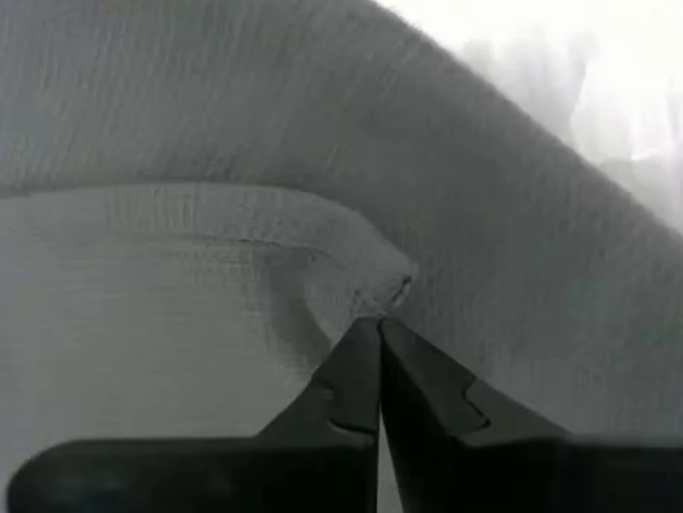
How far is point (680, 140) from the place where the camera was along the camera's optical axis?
107 mm

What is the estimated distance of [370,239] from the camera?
0.124m

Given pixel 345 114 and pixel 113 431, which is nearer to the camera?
pixel 345 114

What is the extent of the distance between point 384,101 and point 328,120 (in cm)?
1.5

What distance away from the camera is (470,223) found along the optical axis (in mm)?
119

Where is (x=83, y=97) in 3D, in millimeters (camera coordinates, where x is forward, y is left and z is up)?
(132, 75, 46)

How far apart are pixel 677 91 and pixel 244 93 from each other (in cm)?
10.2

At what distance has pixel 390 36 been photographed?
0.114 metres

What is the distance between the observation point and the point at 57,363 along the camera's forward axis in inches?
6.29

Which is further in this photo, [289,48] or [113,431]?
[113,431]

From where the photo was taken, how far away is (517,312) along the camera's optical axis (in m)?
0.122

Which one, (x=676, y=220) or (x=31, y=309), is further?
(x=31, y=309)

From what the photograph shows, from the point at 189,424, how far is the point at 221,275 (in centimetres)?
5.5

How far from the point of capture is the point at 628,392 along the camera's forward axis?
0.120 metres

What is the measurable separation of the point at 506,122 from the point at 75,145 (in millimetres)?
121

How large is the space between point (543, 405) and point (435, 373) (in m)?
0.065

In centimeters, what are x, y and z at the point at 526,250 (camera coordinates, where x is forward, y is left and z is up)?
(11.8, -4.6, 0.1)

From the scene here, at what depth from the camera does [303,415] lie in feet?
0.205

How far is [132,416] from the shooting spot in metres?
0.159

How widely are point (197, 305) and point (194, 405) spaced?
0.115 ft

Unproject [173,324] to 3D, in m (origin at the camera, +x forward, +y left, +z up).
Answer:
(0.145, 0.052, -0.021)
